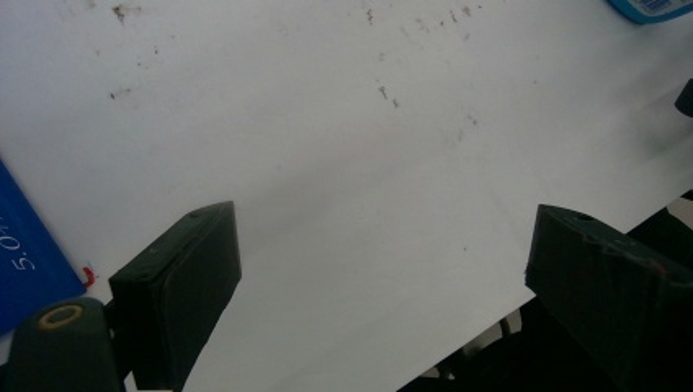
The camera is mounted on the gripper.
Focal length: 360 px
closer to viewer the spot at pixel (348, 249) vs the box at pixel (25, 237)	The box at pixel (25, 237).
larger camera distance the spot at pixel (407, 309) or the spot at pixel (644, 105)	The spot at pixel (644, 105).
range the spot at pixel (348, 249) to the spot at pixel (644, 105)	0.236 m.
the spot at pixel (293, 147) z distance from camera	0.199 m.
